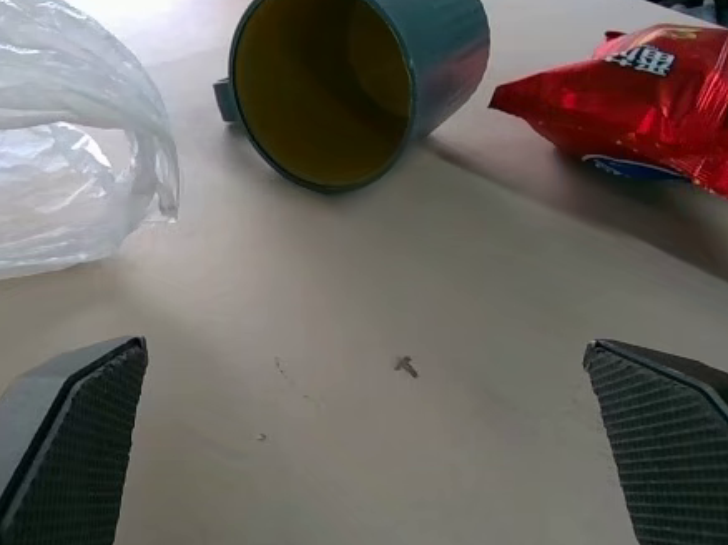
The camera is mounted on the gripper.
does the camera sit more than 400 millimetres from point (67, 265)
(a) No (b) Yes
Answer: a
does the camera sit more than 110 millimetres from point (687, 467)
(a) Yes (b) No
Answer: b
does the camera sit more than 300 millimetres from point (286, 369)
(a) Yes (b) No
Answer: b
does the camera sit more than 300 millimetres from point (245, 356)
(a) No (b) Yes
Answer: a
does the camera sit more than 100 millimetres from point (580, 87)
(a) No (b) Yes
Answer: b
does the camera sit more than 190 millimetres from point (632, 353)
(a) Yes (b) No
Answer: b
